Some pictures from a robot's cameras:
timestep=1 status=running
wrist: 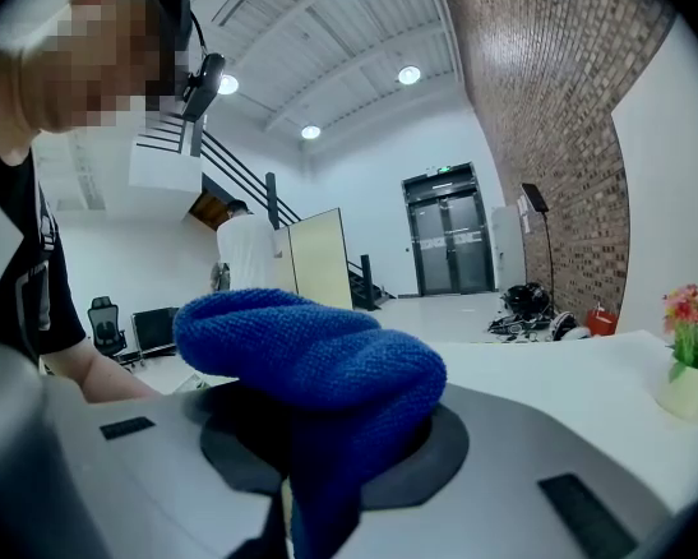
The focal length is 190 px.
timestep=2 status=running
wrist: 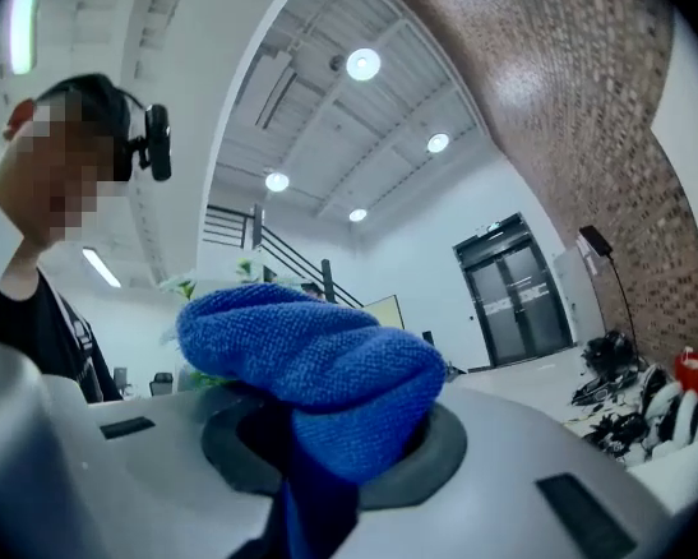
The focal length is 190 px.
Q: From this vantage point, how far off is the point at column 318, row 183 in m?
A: 5.42
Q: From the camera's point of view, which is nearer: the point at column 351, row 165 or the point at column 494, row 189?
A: point at column 494, row 189
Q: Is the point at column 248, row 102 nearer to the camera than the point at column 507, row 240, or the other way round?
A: point at column 248, row 102
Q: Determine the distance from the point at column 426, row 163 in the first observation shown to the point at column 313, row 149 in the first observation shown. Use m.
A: 3.91
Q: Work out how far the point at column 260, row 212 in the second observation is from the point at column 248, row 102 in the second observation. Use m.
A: 2.35
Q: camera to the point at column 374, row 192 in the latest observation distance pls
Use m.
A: 6.14
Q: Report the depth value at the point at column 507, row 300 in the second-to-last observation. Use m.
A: 2.73
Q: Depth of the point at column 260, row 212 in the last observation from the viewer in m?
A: 3.60
